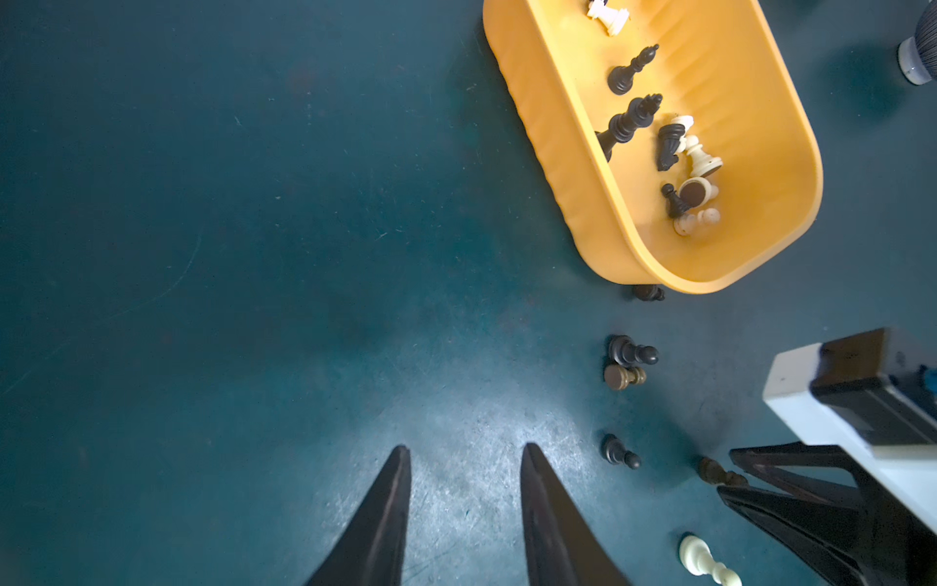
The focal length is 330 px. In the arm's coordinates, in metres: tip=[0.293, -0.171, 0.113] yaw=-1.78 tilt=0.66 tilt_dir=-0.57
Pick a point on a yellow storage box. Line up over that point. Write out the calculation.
Yellow storage box: pixel (567, 168)
Going straight down, the gripper lands at: (419, 402)
Gap right in the image: about 0.084 m
Gap up in the image: about 0.131 m
Image right, in the arm's axes = (cos(yaw), sin(yaw)) = (cos(-1.78), sin(-1.78)) = (-0.208, -0.978)
Image up, in the arm's axes = (-sin(yaw), cos(yaw)) = (0.978, -0.208)
Move = gap right * image right + gap up * image up = 0.084 * (-0.208, -0.978) + 0.131 * (0.978, -0.208) = (0.111, -0.109) m
Goal = tip + move = (0.293, -0.171) + (0.111, -0.109) = (0.404, -0.280) m
Length of the move = sqrt(0.111^2 + (-0.109)^2) = 0.156 m
Already lined up (within 0.02 m)? 0.156 >= 0.02, so no
